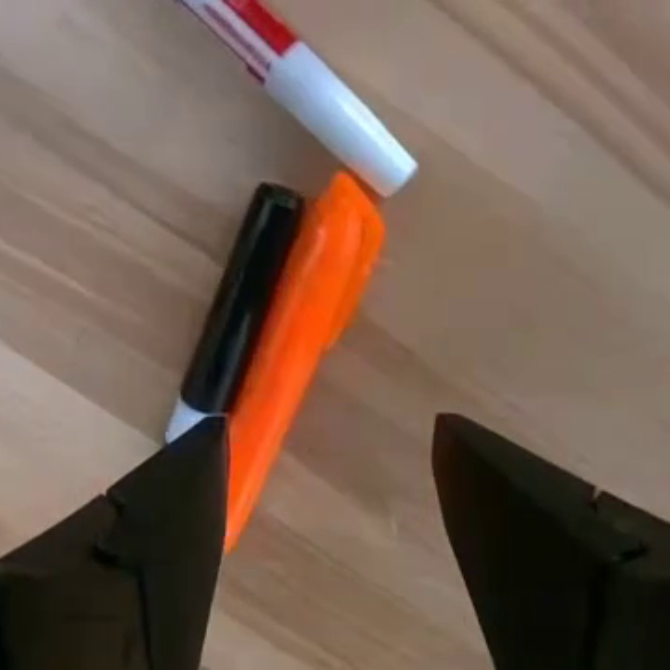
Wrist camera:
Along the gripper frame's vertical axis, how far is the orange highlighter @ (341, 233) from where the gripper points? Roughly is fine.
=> Up: 0.03 m.
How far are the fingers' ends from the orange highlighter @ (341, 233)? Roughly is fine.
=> 0.04 m.
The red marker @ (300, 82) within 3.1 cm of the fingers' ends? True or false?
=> False.
